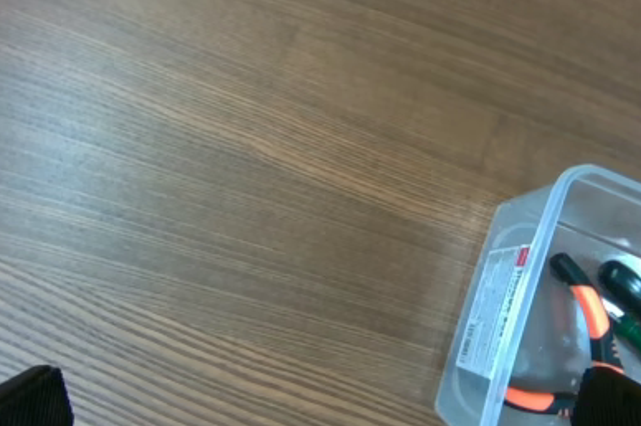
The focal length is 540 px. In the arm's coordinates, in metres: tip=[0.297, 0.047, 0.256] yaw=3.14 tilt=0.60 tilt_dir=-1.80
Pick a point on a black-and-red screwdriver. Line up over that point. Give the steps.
Black-and-red screwdriver: pixel (625, 284)
Spot straight below the gripper: (261, 303)
Offset right in the image: about 0.258 m
Offset up in the image: about 0.014 m
Image right, in the arm's axes = (cos(yaw), sin(yaw)) = (cos(3.14), sin(3.14)) = (-1.000, 0.002)
Image up, in the arm's axes = (-sin(yaw), cos(yaw)) = (-0.002, -1.000)
Move = offset right * image right + offset up * image up = 0.258 * (-1.000, 0.002) + 0.014 * (-0.002, -1.000) = (-0.258, -0.013) m
Goal = tip + move = (0.297, 0.047) + (-0.258, -0.013) = (0.039, 0.034) m
Length of the move = sqrt((-0.258)^2 + (-0.013)^2) = 0.258 m
Lined up already (within 0.02 m)? 0.258 >= 0.02, so no
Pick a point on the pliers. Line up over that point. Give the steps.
Pliers: pixel (541, 402)
Spot straight below the gripper: (261, 303)
Offset right in the image: about 0.189 m
Offset up in the image: about -0.065 m
Image right, in the arm's axes = (cos(yaw), sin(yaw)) = (cos(3.14), sin(3.14)) = (-1.000, 0.002)
Image up, in the arm's axes = (-sin(yaw), cos(yaw)) = (-0.002, -1.000)
Move = offset right * image right + offset up * image up = 0.189 * (-1.000, 0.002) + (-0.065) * (-0.002, -1.000) = (-0.189, 0.065) m
Goal = tip + move = (0.297, 0.047) + (-0.189, 0.065) = (0.108, 0.112) m
Length of the move = sqrt((-0.189)^2 + 0.065^2) = 0.200 m
Lined up already (within 0.02 m)? 0.200 >= 0.02, so no
